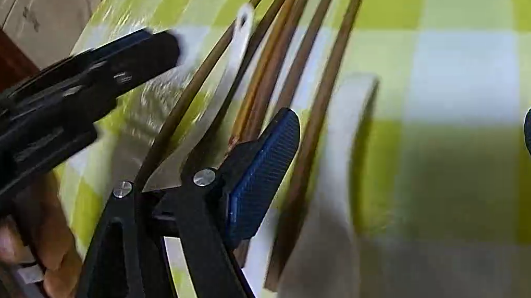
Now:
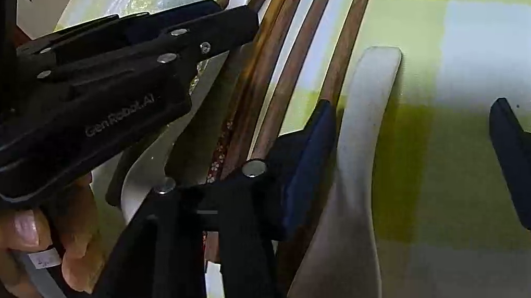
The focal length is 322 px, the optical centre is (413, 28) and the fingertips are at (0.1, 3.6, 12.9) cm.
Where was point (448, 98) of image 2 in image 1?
[419, 115]
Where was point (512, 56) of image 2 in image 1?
[478, 76]
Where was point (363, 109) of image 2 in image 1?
[340, 127]
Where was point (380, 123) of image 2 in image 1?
[354, 138]
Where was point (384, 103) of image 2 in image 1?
[358, 121]
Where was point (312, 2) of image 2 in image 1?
[303, 37]
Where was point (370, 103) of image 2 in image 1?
[346, 121]
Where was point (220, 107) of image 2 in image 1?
[224, 131]
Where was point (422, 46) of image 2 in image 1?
[397, 71]
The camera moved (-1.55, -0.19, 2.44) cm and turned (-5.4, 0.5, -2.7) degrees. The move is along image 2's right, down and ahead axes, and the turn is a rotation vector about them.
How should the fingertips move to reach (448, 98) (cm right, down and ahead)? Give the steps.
Same point in image 1: (419, 115)
Lens distortion: small
With the camera's turn undone = (419, 115) rotated by (5.4, -0.5, 2.7) degrees = (413, 83)
Disparity in x = 413 - 448 = -35 px
Pixels from centre = 413 - 413 = 0 px
Depth = (focal length · move right - pixels from centre · move ahead) / disparity = (322 · (-1.55) - 0 · 2.44) / (-35) = (-499.1 - 0) / (-35) = -499.1 / (-35) = 14.3 cm
Right of the camera = (x - centre x) · depth / focal length = (448 - 413) · 14.3 / 322 = 1.6 cm
Down from the camera = (y - centre y) · depth / focal length = (98 - 28) · 14.3 / 322 = 3.1 cm
From the fingertips = (right, down, depth) - fingertips = (1.6, 3.1, 14.3) - (0.1, 3.6, 12.9) = (1.5, -0.5, 1.4) cm
Between the fingers? maybe
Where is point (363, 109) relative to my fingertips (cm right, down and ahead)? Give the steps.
Same point in image 1: (340, 127)
Lens distortion: too large to triangulate
Depth ≈ 12.1 cm
Right of the camera = (x - centre x) · depth / focal length = (363 - 413) · 12.1 / 322 = -1.9 cm
Down from the camera = (y - centre y) · depth / focal length = (109 - 28) · 12.1 / 322 = 3.0 cm
From the fingertips = (right, down, depth) - fingertips = (-1.9, 3.0, 12.1) - (0.1, 3.6, 12.9) = (-2.0, -0.6, -0.8) cm
Between the fingers? maybe
